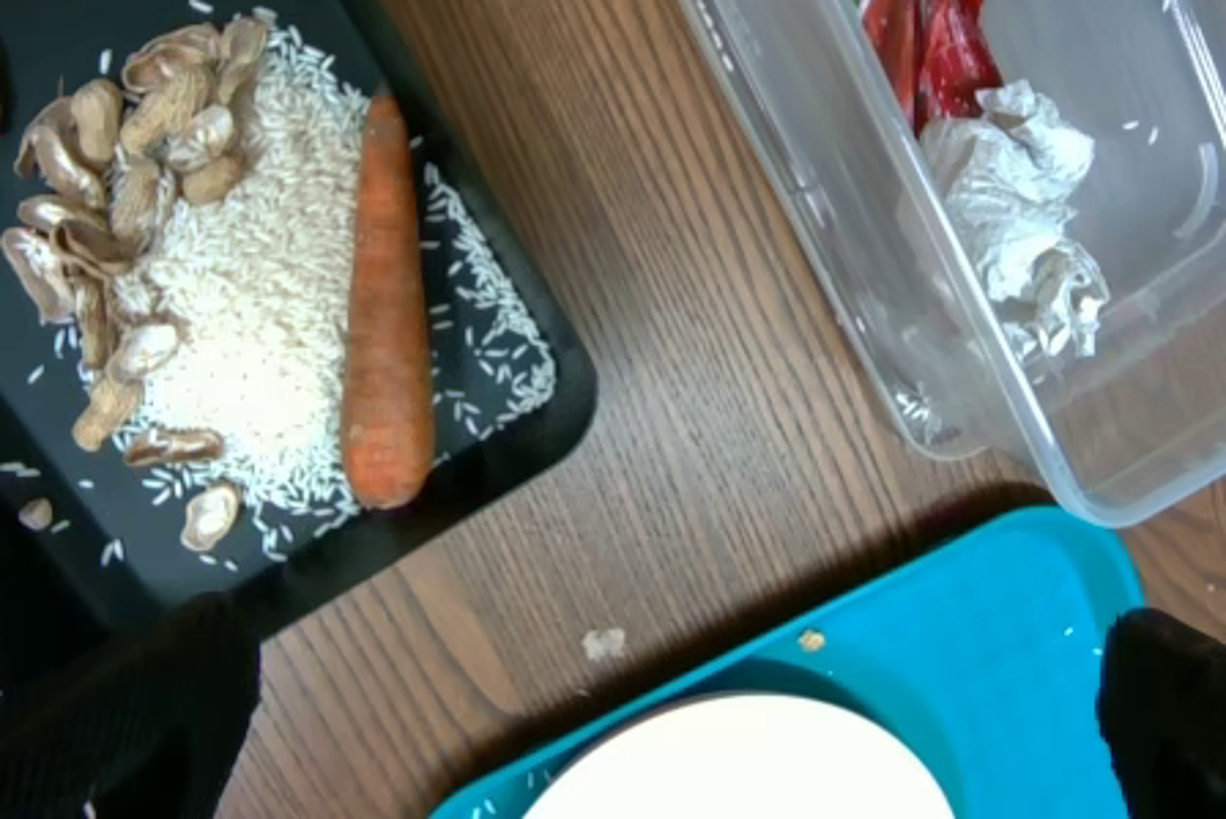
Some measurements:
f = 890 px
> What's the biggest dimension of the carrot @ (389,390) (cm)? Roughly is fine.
12 cm
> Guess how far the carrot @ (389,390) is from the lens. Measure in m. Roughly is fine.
0.26 m
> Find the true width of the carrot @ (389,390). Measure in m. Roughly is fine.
0.02 m
